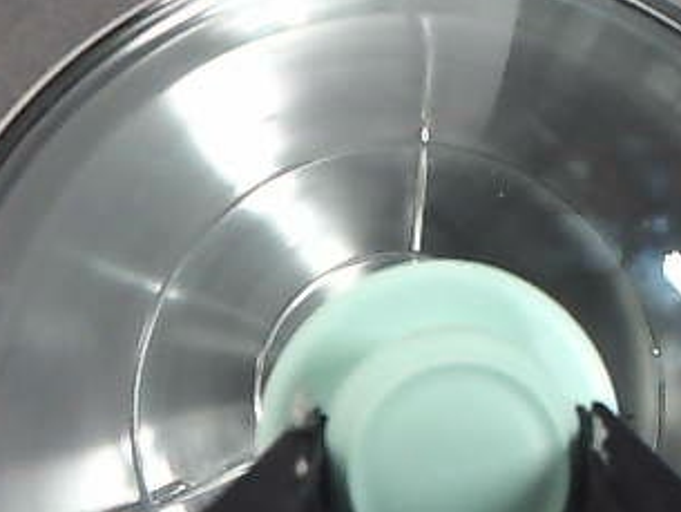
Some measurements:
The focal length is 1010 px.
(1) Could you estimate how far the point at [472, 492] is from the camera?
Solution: about 11.1 cm
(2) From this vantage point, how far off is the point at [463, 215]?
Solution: about 19.2 cm
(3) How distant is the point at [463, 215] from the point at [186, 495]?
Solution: about 7.1 cm
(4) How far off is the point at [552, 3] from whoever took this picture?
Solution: about 16.4 cm
